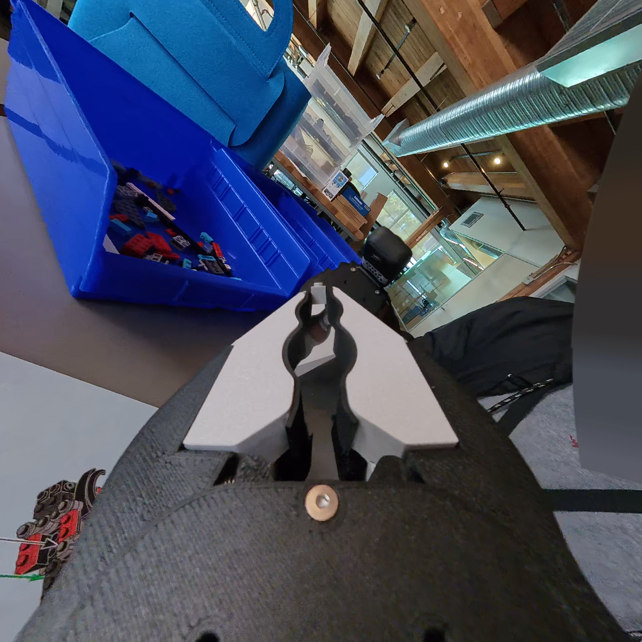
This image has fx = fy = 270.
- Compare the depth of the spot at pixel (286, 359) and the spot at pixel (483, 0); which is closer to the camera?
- the spot at pixel (286, 359)
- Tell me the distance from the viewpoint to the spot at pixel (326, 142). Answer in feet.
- 5.0ft
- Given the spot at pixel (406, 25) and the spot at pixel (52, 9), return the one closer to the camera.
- the spot at pixel (52, 9)
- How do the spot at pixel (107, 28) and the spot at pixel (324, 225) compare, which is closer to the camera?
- the spot at pixel (107, 28)
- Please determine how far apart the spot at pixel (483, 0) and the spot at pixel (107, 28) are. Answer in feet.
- 13.1ft
